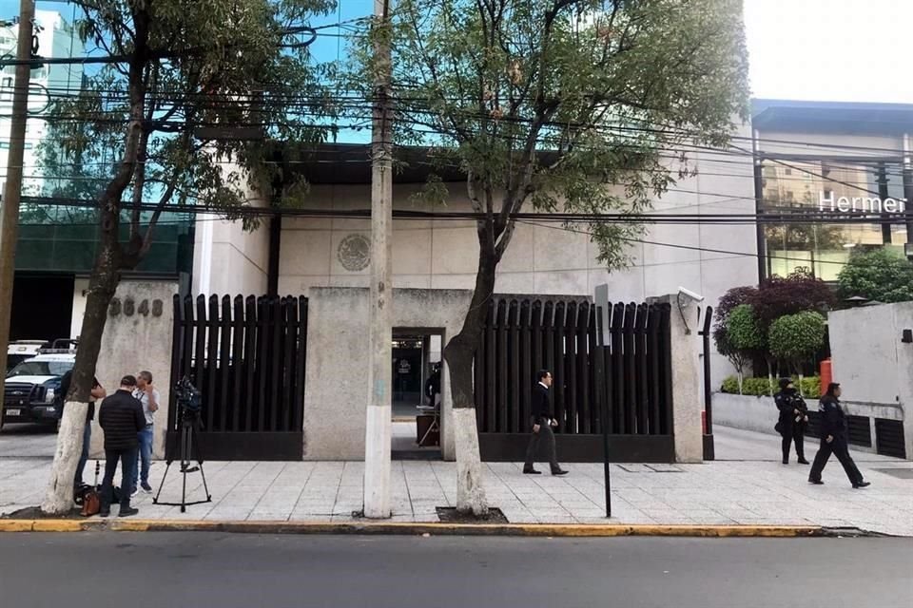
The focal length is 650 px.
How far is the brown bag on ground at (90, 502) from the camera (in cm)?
785.5
